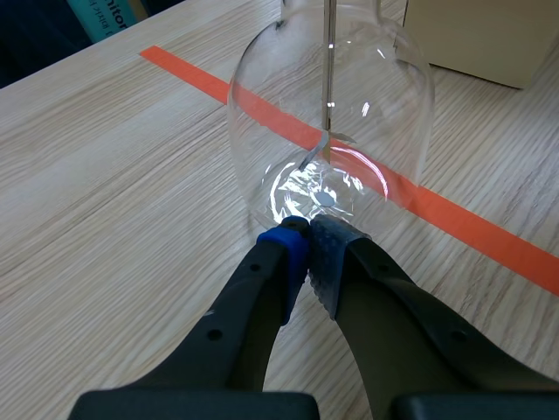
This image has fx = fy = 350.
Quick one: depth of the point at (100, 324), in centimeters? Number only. 16.7
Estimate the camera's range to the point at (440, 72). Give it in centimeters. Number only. 25.7
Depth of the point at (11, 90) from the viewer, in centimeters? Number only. 30.8
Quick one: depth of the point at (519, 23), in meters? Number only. 0.210
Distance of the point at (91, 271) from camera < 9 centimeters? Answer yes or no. no
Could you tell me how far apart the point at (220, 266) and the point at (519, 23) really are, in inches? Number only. 9.1
